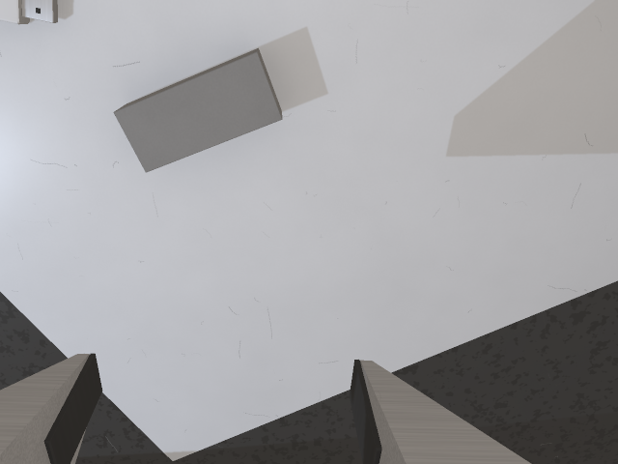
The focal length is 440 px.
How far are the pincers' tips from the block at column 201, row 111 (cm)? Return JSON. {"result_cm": 10.4}
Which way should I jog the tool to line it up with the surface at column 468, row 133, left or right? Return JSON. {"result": "right"}
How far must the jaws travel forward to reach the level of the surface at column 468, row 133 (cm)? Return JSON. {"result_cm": 10.8}
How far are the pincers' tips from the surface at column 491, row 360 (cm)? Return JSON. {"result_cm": 20.1}
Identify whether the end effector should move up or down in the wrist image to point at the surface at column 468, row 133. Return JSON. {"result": "up"}
